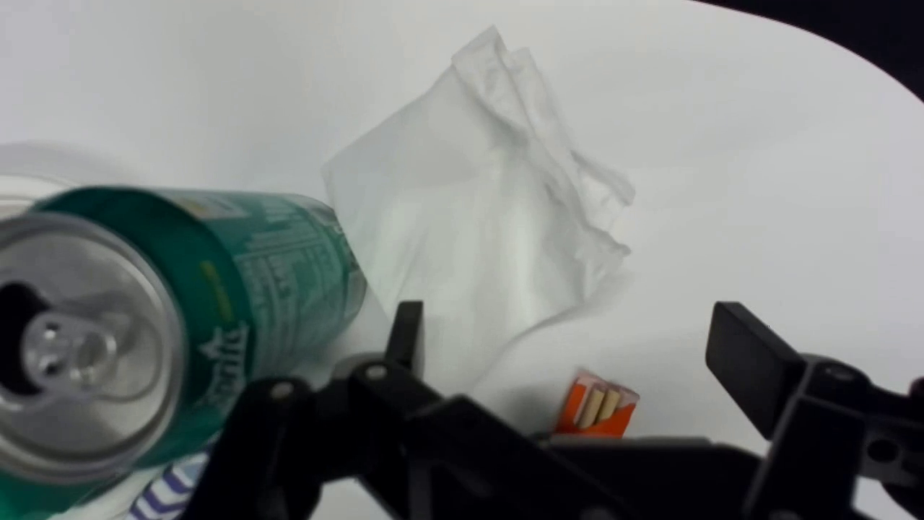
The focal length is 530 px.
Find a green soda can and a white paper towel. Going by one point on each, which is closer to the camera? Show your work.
Green soda can: pixel (177, 289), depth ≈ 10.3 cm
White paper towel: pixel (476, 206), depth ≈ 18.8 cm
Comparison: 10.3 < 18.8
Answer: green soda can
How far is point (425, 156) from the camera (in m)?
0.190
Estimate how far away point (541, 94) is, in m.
0.194
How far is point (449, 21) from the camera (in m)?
0.212
